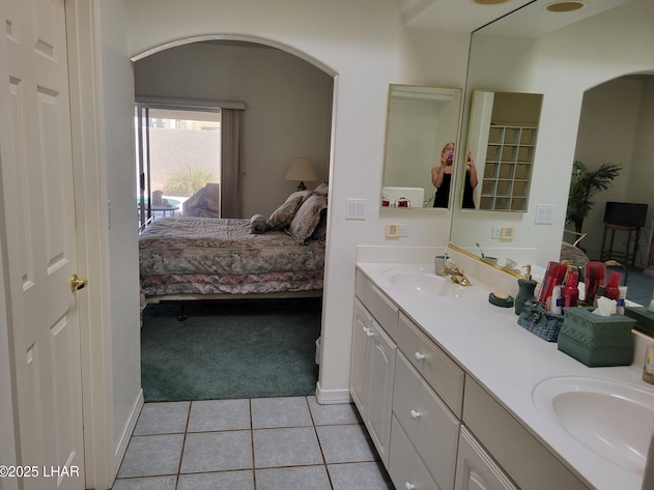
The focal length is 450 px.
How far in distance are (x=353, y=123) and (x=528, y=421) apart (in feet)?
5.98

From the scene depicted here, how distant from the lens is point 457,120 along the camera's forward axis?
2.56 metres

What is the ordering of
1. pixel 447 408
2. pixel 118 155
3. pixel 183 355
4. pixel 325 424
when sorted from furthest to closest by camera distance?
pixel 183 355
pixel 325 424
pixel 118 155
pixel 447 408

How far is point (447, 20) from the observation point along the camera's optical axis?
232cm

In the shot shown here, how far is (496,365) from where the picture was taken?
4.41 ft

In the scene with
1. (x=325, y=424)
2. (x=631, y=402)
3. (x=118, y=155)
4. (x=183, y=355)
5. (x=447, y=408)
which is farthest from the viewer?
(x=183, y=355)

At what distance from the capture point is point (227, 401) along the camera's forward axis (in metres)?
2.73

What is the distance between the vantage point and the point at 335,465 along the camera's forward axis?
2.19 metres

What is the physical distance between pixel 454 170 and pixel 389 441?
4.99 feet

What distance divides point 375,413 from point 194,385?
1268 mm

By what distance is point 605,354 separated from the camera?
4.48ft

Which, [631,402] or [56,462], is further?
[56,462]

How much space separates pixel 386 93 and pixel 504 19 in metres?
0.67

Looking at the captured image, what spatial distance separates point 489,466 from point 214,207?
18.5 feet

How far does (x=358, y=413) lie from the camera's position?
2.66m

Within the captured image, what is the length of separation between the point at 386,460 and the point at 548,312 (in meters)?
0.98

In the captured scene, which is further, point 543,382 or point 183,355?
point 183,355

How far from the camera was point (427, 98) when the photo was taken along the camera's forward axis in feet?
8.32

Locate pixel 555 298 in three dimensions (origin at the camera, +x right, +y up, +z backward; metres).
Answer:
(0.83, -0.20, -1.65)

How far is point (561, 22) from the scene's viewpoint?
1883mm

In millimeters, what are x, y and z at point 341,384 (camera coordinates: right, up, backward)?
(88, -853, -2767)

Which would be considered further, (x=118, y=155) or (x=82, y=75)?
(x=118, y=155)

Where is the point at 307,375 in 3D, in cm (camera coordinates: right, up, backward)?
(-13, -88, -306)
